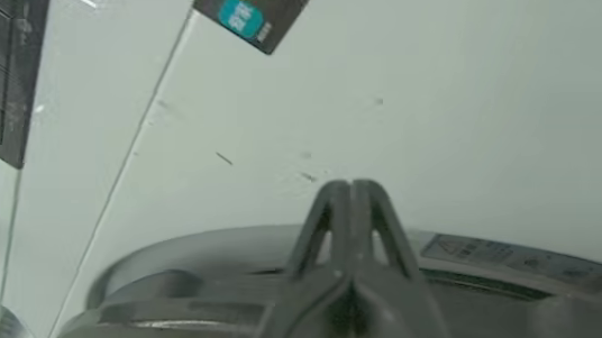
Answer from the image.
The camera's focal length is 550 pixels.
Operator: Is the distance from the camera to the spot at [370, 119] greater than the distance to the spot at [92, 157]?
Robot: no
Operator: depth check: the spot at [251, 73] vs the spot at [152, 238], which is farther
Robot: spot at [152, 238]
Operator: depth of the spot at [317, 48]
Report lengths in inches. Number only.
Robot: 6.2
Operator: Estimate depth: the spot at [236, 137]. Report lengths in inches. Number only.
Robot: 7.6
